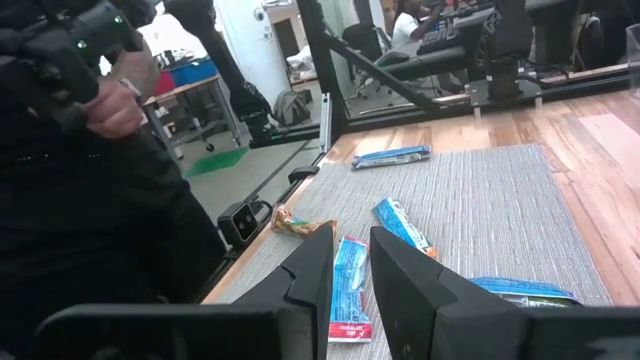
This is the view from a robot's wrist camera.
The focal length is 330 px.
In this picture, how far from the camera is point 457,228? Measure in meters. The distance from the camera to point 457,228 is 0.363 m.
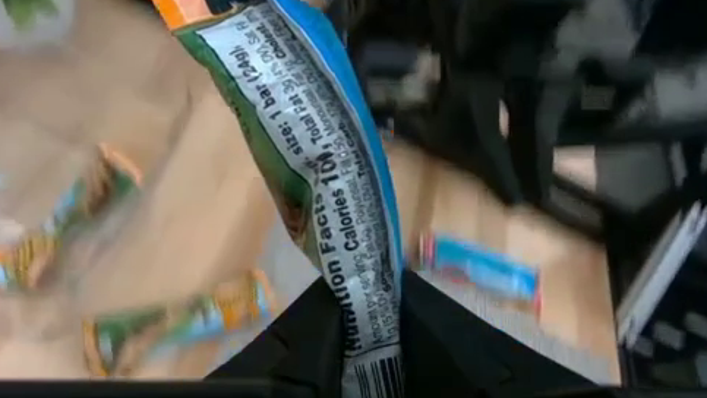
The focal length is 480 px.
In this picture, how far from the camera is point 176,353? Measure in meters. The distance from the camera to point 176,353 is 0.310 m.
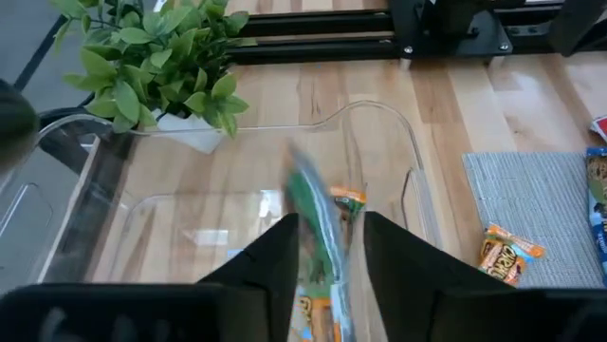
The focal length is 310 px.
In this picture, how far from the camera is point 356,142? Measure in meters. The distance from the camera to point 356,142 is 0.321 m.
